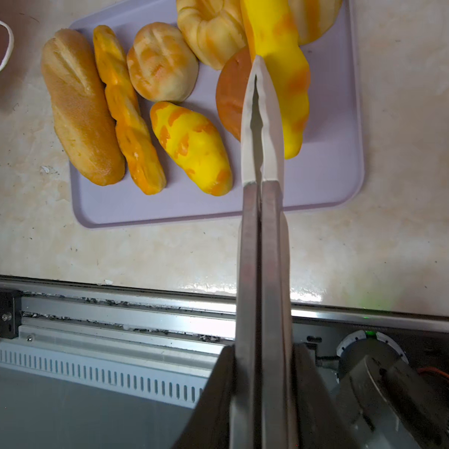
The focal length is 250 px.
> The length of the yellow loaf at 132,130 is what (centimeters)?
20.0 cm, roughly.
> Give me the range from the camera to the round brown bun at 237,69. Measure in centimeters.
Close to 24.1 cm.
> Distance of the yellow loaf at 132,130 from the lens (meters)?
The camera is 0.288 m from the yellow loaf at 132,130.
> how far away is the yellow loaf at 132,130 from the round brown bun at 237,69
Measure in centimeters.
The distance is about 13.8 cm.
